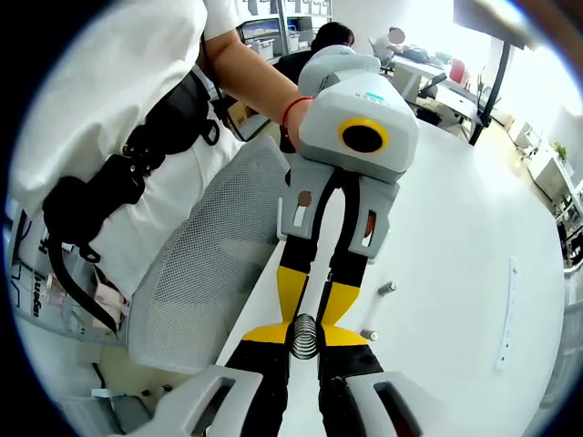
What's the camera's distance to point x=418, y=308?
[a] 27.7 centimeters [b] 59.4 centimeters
a
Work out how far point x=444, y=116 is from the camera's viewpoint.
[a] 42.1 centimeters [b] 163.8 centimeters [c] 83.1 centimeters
b
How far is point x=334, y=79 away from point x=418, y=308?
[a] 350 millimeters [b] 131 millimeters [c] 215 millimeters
a
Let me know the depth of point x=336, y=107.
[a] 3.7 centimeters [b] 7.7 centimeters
b
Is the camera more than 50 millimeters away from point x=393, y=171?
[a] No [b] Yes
b
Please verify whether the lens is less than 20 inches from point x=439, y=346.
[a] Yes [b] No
a
